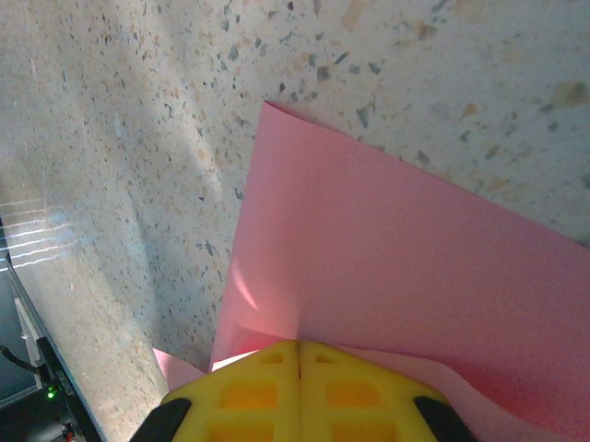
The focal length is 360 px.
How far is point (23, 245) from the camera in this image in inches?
16.31

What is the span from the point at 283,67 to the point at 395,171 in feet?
0.113

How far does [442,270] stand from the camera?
0.061 metres

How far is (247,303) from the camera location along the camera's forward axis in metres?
0.101

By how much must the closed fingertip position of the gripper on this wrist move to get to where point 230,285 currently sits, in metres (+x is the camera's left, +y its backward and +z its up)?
(0.021, -0.014, 0.017)

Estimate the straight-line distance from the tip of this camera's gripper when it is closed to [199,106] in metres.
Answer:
0.075

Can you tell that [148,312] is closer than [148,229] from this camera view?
No

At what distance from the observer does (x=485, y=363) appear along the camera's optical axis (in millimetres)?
60

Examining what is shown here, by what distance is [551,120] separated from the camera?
4.7cm

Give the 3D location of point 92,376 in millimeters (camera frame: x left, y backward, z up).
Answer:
(171, -300, -127)

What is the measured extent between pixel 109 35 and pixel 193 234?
82 mm

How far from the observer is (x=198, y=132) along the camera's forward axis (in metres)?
0.105

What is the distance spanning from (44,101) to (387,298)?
240 millimetres

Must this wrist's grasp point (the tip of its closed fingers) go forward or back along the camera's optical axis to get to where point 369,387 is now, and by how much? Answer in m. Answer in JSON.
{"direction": "back", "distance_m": 0.023}

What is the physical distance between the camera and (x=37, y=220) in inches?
12.45

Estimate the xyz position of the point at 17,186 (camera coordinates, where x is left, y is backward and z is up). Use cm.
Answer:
(27.6, -35.3, 3.8)

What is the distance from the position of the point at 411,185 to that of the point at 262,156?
3.7 centimetres

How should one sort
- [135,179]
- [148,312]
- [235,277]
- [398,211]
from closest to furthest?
[398,211]
[235,277]
[135,179]
[148,312]

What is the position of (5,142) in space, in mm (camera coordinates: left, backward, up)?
(280, -343, 79)

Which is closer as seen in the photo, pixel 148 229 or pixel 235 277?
pixel 235 277

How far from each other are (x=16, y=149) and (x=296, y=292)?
34.5 centimetres

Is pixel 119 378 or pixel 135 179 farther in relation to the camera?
pixel 119 378

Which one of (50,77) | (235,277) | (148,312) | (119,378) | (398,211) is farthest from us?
(119,378)

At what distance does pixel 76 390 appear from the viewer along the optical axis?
14.88 inches

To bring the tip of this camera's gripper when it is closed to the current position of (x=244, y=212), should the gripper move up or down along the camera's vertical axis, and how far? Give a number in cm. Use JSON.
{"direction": "up", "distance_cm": 3.8}

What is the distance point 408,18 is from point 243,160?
0.051m

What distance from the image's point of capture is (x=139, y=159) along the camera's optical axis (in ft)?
0.453
